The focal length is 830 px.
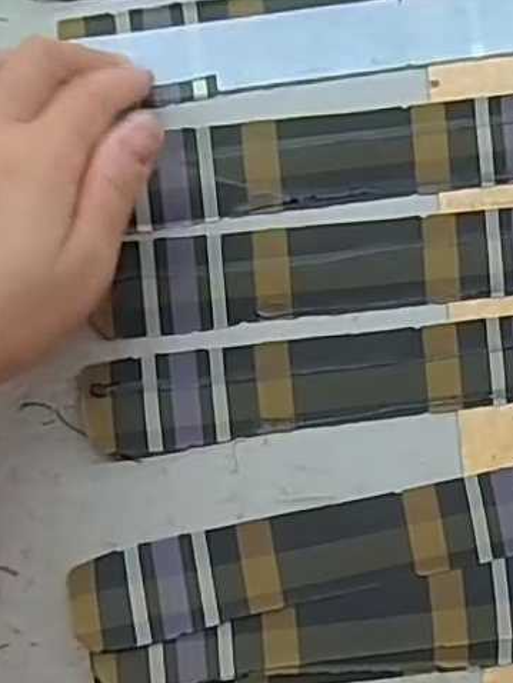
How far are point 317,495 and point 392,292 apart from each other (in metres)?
0.086

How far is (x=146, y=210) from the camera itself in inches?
13.24

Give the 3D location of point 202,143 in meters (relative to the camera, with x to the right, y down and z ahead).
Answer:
(-0.020, -0.076, 0.338)

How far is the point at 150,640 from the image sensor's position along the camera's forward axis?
308 millimetres

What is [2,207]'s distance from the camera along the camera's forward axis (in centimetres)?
26.8

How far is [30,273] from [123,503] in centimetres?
10.2

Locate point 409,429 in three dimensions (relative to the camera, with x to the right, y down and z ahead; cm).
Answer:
(6.1, 3.5, 32.6)

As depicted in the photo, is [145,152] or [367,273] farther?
[367,273]

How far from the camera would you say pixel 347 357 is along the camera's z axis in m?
0.329

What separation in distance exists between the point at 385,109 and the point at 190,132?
0.077 m

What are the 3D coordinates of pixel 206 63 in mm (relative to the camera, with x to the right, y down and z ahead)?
(-18, -106, 339)

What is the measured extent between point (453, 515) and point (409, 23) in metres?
0.194

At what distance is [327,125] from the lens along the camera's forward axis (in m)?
0.337

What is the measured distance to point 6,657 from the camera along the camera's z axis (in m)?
0.322

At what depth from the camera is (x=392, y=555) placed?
1.042 ft

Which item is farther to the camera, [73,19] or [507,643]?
[73,19]

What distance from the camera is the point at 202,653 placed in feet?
1.025

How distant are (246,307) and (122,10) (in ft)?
0.405

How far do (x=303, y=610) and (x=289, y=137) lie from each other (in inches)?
7.32

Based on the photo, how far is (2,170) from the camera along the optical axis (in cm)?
27.2
